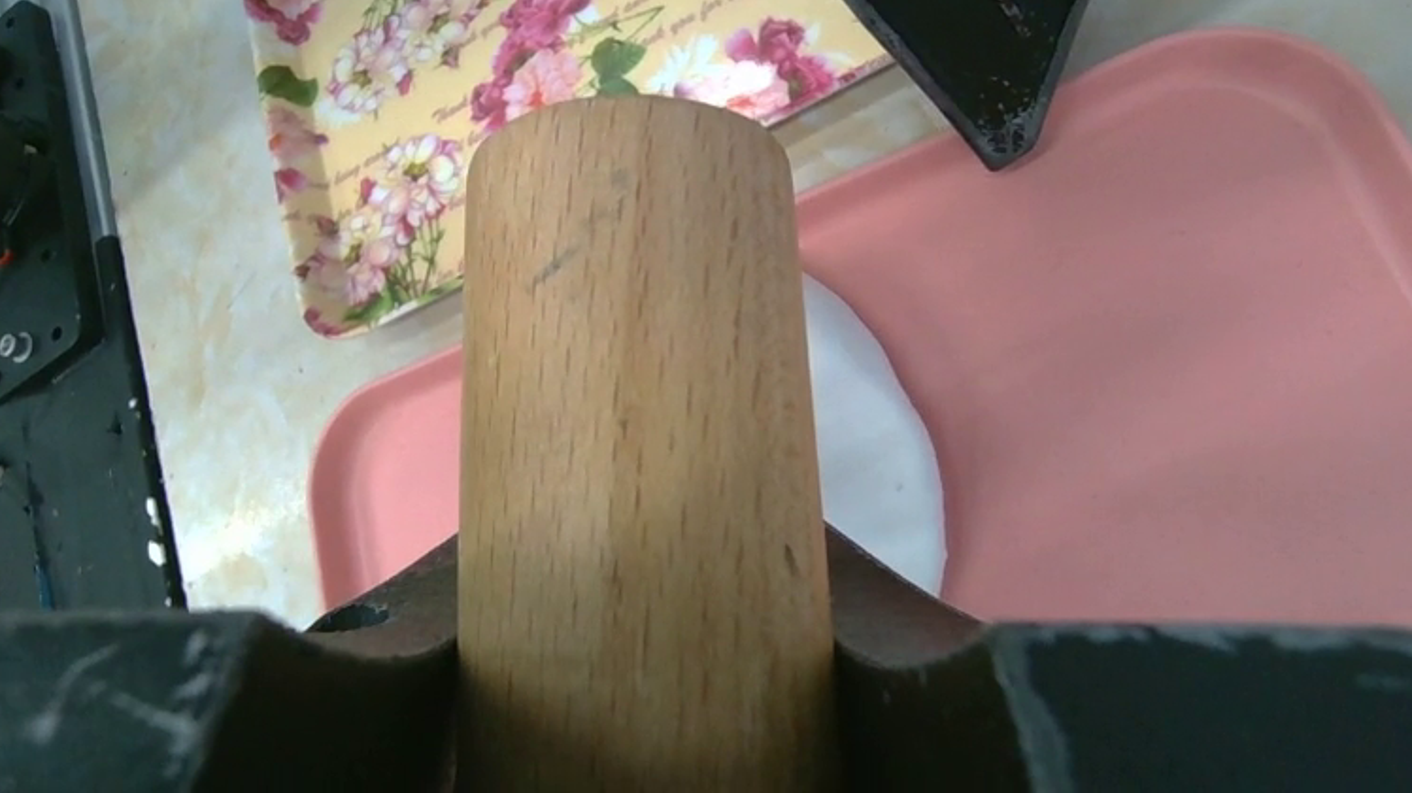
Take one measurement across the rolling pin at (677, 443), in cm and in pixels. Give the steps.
Physical span ≈ 3.2 cm
Opposite edges: (463, 443), (814, 443)
Span in the image = 814 − 463 = 351 px
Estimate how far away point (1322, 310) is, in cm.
17.9
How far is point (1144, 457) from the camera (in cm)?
18.8
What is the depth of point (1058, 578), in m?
0.191
